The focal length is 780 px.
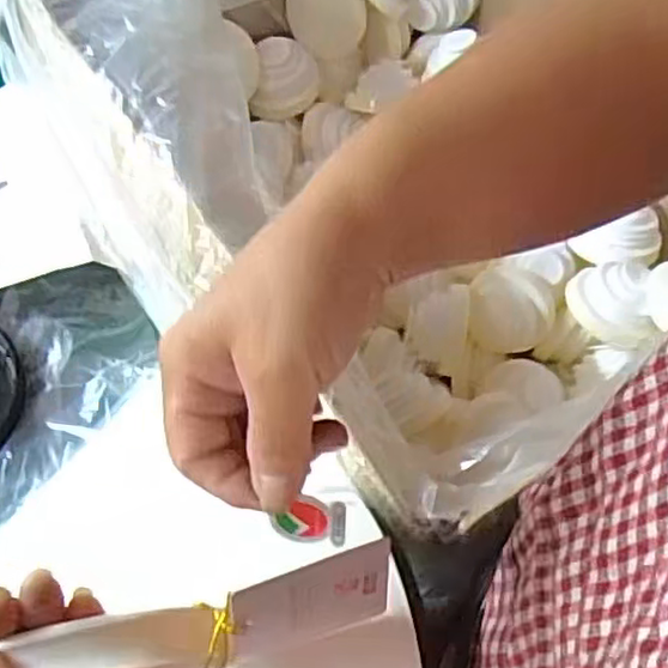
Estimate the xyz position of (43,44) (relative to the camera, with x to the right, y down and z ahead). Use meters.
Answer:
(-0.227, -0.223, 0.624)

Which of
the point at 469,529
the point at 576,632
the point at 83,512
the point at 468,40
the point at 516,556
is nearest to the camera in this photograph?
the point at 576,632

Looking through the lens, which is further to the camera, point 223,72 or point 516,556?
point 223,72

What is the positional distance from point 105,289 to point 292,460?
1.300 ft

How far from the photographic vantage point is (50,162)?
628 millimetres

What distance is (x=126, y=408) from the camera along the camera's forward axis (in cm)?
55.8

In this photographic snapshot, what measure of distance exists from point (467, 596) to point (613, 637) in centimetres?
18.8

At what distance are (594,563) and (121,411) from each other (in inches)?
14.54

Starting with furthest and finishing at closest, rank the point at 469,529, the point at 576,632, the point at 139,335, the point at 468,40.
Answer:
the point at 468,40 → the point at 139,335 → the point at 469,529 → the point at 576,632

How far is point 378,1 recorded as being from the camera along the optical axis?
0.850 meters

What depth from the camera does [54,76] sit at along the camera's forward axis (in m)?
0.619

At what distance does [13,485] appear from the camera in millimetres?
528

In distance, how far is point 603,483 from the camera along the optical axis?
0.301 meters

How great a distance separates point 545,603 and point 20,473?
0.373m

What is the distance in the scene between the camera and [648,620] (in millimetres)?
235

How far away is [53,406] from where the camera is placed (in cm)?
55.5

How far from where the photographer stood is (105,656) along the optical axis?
0.898 feet

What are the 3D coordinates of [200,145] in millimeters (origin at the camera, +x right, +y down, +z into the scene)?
(-94, -130, 561)

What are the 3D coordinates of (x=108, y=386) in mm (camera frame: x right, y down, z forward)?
(-169, 40, 574)

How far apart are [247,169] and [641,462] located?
39.5cm

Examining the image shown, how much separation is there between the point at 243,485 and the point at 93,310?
371 millimetres

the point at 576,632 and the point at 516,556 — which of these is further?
the point at 516,556
